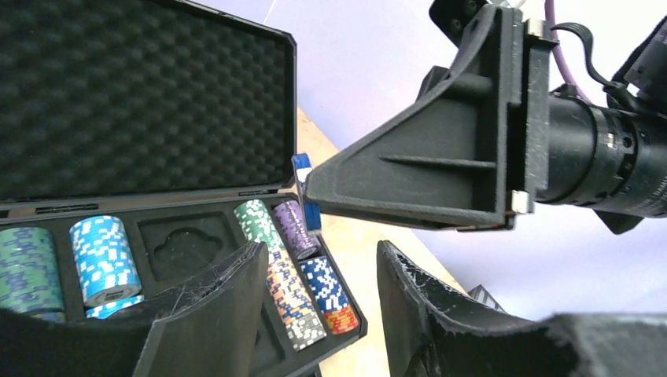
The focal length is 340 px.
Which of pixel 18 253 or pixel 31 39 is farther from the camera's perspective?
pixel 31 39

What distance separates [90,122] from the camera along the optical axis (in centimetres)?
31.6

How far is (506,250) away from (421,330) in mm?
647

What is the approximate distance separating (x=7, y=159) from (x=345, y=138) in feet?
1.79

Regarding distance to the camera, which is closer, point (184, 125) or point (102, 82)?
point (102, 82)

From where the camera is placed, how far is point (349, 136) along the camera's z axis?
0.72 metres

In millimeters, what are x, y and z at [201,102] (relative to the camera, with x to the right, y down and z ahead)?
(-160, -105, 394)

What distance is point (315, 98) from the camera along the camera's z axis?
29.06 inches

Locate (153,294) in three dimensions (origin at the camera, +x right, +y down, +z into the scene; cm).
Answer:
(-16.0, 8.9, 29.1)

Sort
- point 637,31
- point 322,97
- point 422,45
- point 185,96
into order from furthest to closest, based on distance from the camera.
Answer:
point 322,97, point 422,45, point 637,31, point 185,96

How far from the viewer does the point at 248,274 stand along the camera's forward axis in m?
0.11

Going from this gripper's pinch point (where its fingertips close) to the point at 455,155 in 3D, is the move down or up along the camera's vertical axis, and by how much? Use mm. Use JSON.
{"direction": "up", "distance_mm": 41}

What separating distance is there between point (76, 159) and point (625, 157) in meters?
0.41

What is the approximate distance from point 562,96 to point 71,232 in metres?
0.37

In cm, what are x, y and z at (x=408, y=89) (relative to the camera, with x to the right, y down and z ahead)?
(13.1, -19.0, 63.0)

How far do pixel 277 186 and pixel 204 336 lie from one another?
0.39 m

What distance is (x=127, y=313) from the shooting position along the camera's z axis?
71 mm

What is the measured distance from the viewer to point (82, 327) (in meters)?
0.04

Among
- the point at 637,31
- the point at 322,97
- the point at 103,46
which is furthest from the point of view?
the point at 322,97

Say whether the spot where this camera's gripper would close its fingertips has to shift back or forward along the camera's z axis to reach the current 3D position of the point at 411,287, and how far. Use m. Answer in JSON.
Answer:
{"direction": "back", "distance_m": 0.057}

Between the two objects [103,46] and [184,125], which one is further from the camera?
[184,125]

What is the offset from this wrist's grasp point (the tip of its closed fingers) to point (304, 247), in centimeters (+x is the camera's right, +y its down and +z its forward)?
(-3.3, 4.2, 25.7)

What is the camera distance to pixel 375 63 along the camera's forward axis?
64.6 centimetres

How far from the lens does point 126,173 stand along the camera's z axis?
1.108 ft

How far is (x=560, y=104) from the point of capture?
0.17 metres

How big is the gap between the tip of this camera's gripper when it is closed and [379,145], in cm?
5.2

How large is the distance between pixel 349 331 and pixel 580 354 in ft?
1.24
